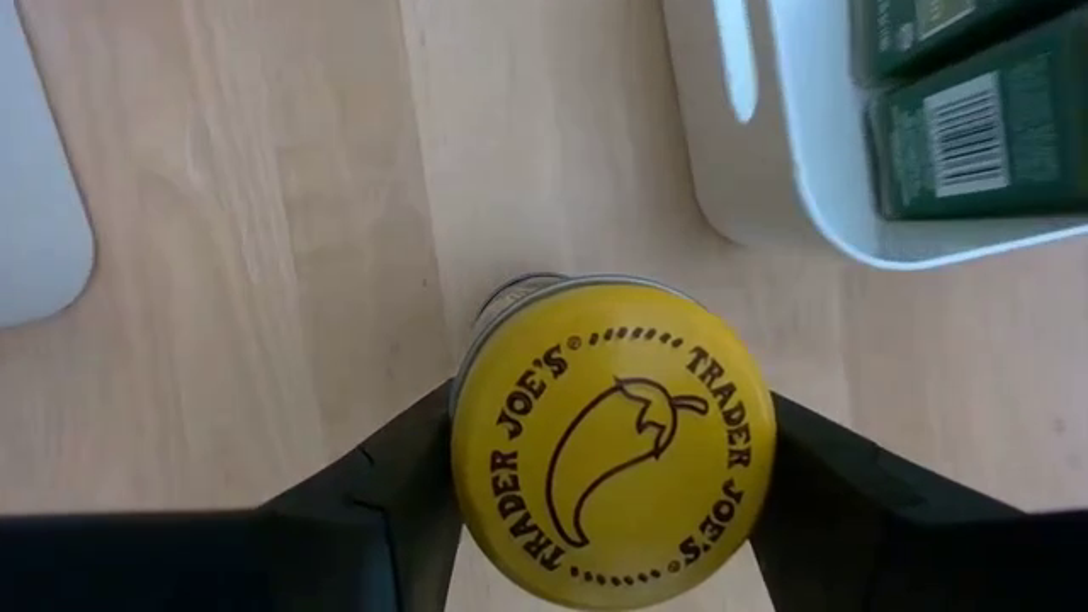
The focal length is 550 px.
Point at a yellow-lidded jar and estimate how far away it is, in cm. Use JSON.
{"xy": [614, 437], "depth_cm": 7.7}
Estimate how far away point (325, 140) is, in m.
0.182
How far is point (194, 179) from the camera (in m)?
0.180
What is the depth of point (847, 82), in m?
0.187
